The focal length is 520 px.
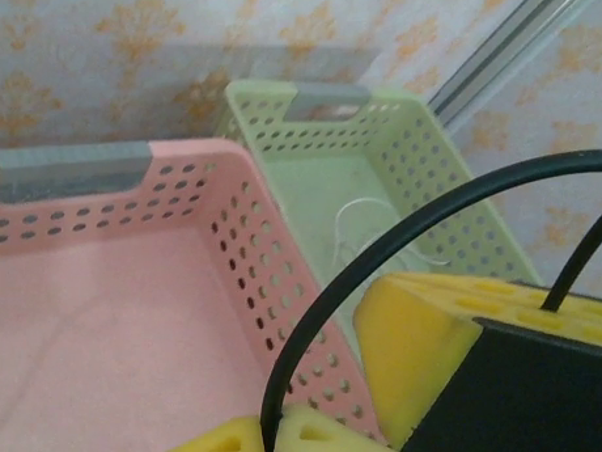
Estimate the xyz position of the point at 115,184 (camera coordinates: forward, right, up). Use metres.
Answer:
(0.288, -0.106, 0.024)

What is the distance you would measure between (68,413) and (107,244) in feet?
0.359

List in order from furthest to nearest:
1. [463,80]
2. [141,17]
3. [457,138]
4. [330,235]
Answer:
[457,138] → [463,80] → [330,235] → [141,17]

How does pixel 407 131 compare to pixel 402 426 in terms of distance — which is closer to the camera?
pixel 402 426

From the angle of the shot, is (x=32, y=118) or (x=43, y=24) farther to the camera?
(x=32, y=118)

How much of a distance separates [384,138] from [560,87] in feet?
0.709

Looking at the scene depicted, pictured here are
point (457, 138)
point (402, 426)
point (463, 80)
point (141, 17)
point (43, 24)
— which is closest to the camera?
point (402, 426)

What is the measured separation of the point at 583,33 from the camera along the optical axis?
539 mm

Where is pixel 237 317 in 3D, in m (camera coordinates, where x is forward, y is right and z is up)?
(0.346, -0.043, -0.062)

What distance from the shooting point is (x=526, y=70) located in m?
0.585

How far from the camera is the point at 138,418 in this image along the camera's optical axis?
0.280 m

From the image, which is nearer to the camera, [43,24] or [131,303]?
[43,24]

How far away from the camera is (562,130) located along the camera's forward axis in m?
0.571

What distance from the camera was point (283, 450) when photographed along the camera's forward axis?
7.3 cm

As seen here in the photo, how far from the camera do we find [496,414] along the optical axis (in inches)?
3.85

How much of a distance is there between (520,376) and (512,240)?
350 millimetres

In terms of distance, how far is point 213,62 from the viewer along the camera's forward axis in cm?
37.9

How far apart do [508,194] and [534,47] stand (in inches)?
6.45

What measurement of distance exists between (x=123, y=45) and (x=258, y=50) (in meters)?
0.111

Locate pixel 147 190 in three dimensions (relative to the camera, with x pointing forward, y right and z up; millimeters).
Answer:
(308, -93, 21)

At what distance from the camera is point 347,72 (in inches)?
19.32

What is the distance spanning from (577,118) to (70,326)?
530 mm

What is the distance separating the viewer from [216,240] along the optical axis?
0.355 m
